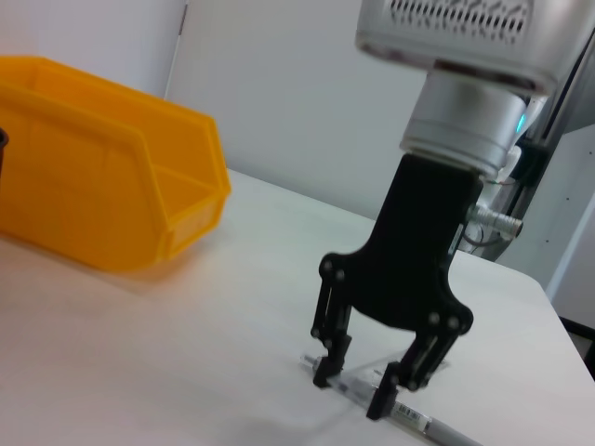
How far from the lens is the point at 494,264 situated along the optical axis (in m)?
0.791

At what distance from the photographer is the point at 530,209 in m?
1.994

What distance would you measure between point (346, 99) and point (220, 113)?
0.631 ft

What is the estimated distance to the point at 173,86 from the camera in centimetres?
87.1

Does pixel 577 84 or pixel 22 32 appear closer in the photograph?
pixel 22 32

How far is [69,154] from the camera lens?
1.357ft

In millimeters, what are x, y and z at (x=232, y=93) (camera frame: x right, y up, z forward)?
(-87, 199, 853)

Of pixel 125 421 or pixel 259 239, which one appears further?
pixel 259 239

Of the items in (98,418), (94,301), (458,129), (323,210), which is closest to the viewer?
(458,129)

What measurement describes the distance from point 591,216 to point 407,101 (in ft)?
5.609

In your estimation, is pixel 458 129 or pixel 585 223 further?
pixel 585 223

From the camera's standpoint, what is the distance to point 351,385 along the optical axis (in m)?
0.391

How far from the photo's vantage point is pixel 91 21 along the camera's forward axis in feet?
2.045

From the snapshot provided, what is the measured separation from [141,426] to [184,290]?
164mm

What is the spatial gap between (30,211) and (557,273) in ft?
6.494

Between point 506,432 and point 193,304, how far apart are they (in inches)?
9.71

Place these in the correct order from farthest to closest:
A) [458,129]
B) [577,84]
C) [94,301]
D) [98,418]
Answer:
1. [577,84]
2. [94,301]
3. [98,418]
4. [458,129]

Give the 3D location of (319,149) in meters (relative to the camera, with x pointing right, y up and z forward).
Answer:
(0.042, 0.114, 0.847)

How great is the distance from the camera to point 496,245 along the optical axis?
2.030 meters

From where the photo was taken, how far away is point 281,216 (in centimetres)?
70.9

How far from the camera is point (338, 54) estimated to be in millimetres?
808

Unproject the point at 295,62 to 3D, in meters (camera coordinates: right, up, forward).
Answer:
(0.006, 0.236, 0.823)

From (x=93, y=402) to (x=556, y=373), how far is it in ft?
1.356
